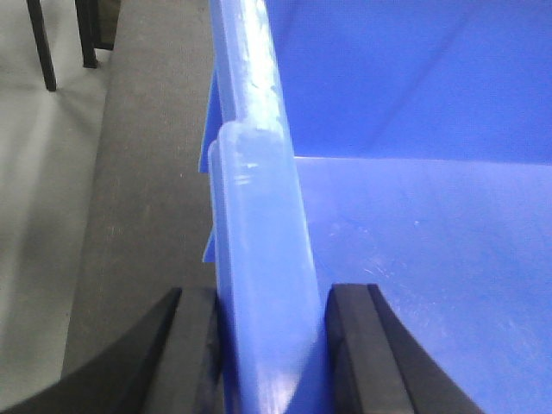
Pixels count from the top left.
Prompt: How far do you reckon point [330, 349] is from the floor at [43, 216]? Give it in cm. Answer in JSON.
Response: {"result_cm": 169.4}

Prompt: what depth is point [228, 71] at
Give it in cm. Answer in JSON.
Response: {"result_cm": 11.9}

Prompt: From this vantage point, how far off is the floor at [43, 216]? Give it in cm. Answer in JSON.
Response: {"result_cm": 157.0}

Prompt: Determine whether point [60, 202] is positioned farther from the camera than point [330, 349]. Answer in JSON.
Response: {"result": true}

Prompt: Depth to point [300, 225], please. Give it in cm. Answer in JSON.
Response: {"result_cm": 10.2}

